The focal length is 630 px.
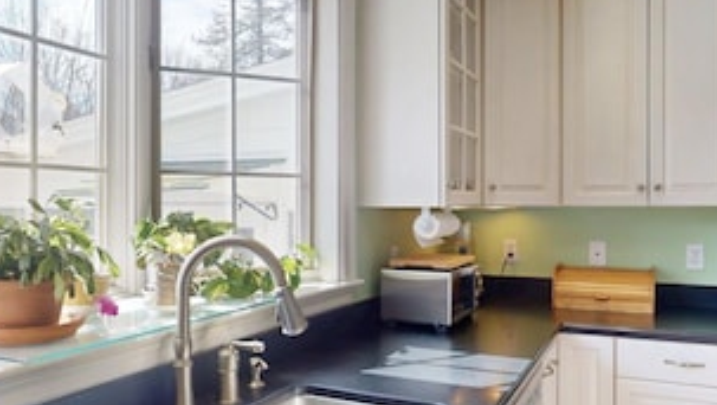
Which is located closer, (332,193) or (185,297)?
(185,297)

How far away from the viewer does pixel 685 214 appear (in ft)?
8.94

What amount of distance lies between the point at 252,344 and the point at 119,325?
11.8 inches

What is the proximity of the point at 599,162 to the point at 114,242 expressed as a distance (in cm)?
191

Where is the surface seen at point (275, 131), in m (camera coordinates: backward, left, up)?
(-2.11, 0.28, 0.24)

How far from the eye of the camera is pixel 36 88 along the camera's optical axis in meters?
1.47

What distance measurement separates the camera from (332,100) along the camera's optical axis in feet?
7.04

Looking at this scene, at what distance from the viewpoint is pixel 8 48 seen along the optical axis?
140 cm

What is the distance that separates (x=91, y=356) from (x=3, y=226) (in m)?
0.29

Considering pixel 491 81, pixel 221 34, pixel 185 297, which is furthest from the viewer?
pixel 491 81

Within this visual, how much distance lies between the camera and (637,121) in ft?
8.38

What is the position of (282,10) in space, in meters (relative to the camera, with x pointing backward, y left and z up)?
(-2.14, 0.26, 0.65)

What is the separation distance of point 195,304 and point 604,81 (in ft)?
6.25

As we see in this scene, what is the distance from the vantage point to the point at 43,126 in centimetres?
149

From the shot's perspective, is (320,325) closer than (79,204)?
No

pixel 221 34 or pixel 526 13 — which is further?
pixel 526 13

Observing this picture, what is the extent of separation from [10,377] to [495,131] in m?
2.04

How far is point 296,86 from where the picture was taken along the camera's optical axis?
7.07 ft

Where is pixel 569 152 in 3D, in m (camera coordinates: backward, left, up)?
(-2.65, -0.88, 0.21)

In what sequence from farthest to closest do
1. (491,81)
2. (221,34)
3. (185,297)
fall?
1. (491,81)
2. (221,34)
3. (185,297)

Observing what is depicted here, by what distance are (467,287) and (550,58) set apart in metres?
1.04

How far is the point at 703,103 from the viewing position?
246cm

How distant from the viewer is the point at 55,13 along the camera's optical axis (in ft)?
5.05
